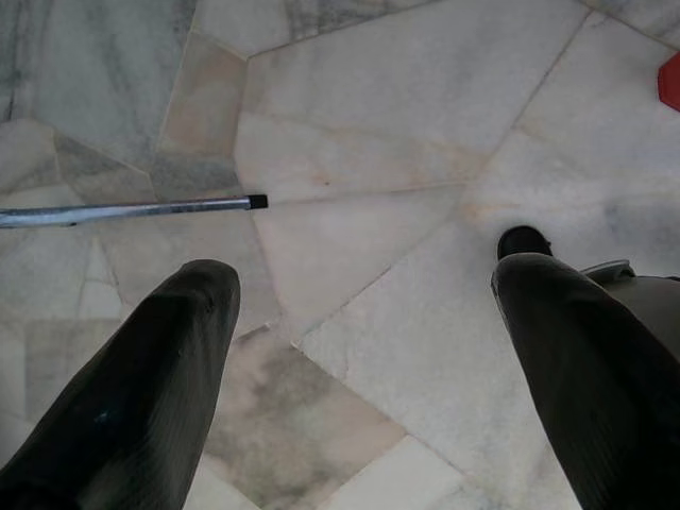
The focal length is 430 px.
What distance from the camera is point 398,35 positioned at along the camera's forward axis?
0.617m

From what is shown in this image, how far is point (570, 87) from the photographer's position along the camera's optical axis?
570 millimetres

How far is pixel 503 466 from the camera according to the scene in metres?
0.653

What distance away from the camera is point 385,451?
701 millimetres

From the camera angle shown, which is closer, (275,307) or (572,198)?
(572,198)

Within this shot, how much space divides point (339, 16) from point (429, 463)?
70.5cm

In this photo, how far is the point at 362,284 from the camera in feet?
2.220

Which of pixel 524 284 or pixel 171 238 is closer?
pixel 524 284

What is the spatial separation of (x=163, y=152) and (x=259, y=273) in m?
0.274

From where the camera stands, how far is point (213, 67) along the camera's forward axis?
2.295 ft

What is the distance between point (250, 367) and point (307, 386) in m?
0.109

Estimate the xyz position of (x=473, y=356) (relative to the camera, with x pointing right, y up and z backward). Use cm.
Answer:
(19.5, -15.3, -64.4)

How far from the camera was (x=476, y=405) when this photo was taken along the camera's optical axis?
0.651 m

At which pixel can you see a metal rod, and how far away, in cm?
(129, 210), 55.7 cm

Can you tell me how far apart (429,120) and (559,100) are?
0.173 m

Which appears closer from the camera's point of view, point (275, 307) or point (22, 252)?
point (275, 307)

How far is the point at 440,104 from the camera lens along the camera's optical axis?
614 millimetres

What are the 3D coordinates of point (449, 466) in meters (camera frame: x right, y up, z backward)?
(0.168, -0.336, -0.675)
